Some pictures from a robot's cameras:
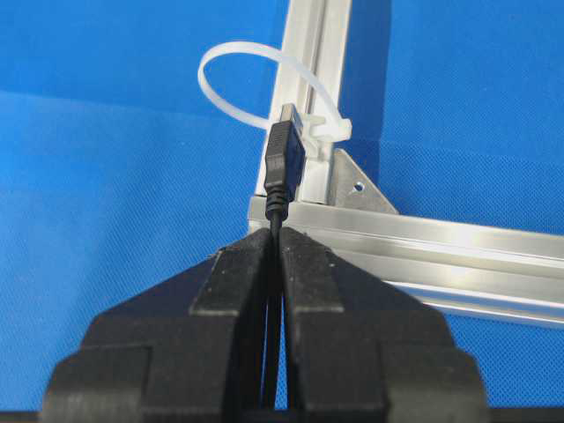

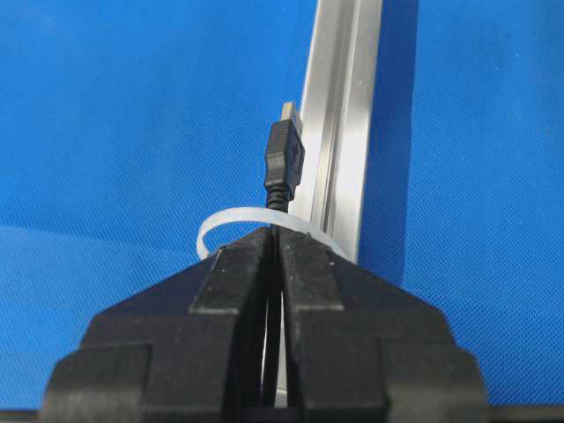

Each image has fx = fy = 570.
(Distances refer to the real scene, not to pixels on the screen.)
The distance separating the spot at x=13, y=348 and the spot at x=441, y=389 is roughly 203 mm.
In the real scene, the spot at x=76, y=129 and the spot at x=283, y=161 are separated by 145 mm, point to point.
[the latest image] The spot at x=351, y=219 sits 221 mm from the camera.
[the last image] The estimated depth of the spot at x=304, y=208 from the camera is 226 mm.
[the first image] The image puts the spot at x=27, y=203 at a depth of 267 mm.
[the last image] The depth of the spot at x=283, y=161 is 168 mm.
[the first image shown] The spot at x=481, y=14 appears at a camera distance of 314 mm.
